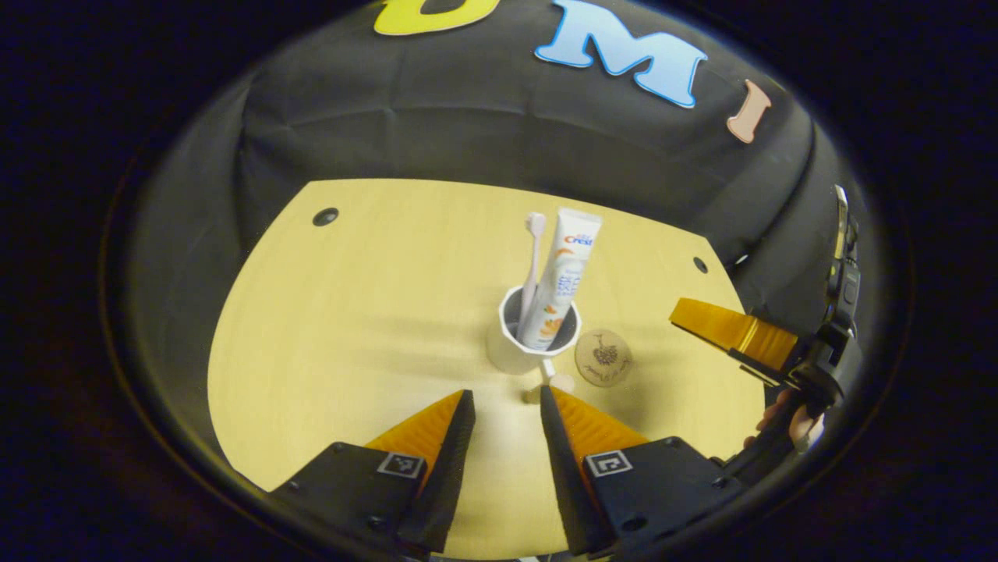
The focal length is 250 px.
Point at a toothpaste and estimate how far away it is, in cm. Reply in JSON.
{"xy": [580, 225], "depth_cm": 17.6}
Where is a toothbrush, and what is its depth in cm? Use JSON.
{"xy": [535, 219], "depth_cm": 19.8}
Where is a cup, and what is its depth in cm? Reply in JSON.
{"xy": [514, 357], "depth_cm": 22.2}
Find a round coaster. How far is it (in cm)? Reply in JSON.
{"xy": [604, 357], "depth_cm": 30.2}
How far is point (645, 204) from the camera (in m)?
0.550
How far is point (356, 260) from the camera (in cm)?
33.2
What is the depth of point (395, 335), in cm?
27.7
